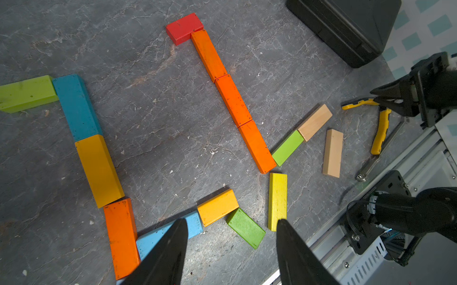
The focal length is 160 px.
Looking at the gripper, is the red block located at (180, 30) off to its left or its right?
=> left
Looking at the gripper, is the pale blue block located at (69, 85) off to its left or its right?
=> left
Looking at the gripper, is the orange block located at (121, 227) off to its left or its right?
=> left
Looking down the gripper's axis, how far ahead of the tips is the pale blue block located at (69, 85) in centimeters? Number only.
=> 16.9
How far is the red block located at (180, 30) from where the picture was taken in centimeters? Number only.
=> 27.9
